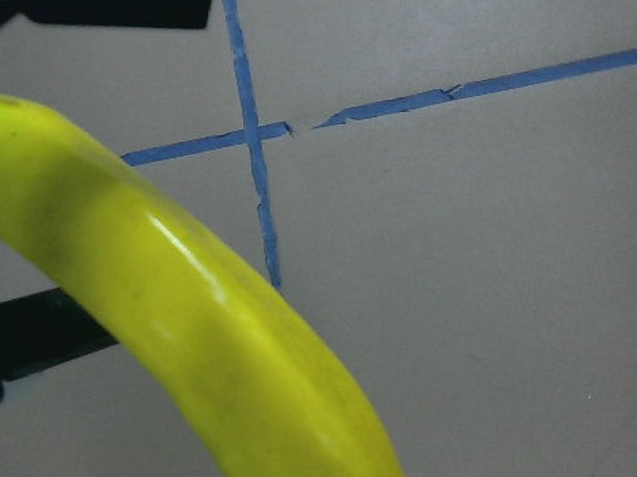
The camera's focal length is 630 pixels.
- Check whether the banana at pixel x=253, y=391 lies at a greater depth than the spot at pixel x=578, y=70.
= No
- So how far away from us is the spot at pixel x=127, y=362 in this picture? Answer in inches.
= 14.7
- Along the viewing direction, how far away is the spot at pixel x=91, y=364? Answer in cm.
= 37.5
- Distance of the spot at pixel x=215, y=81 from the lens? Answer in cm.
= 42.2
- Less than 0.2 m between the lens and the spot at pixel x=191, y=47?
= No
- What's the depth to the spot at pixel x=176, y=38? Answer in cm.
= 43.3
